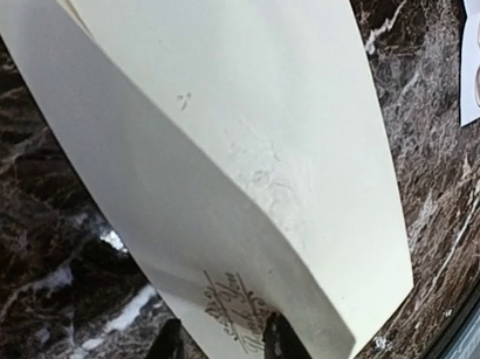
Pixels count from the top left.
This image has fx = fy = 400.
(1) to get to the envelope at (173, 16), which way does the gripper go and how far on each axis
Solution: 1.4 centimetres to the left, 7.0 centimetres up and 4.5 centimetres forward in the hand's frame.
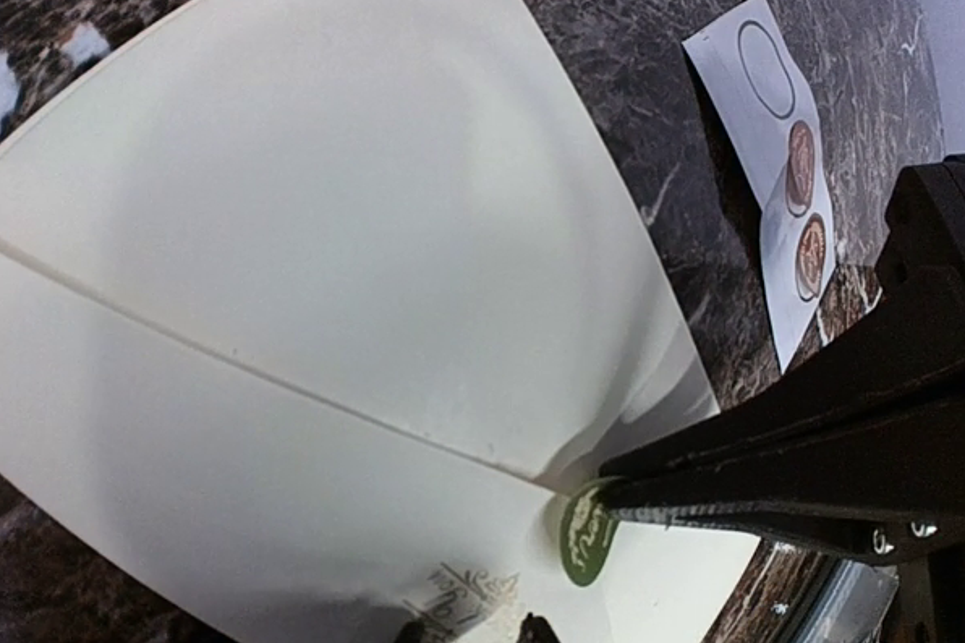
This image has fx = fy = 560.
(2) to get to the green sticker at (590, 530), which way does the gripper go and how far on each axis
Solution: 2.6 centimetres to the right, 0.3 centimetres up and 2.8 centimetres forward in the hand's frame.
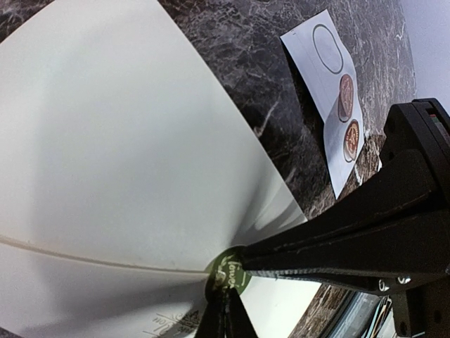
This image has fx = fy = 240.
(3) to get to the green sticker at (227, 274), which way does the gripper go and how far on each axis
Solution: 0.1 centimetres to the right, 0.8 centimetres up and 0.7 centimetres forward in the hand's frame.
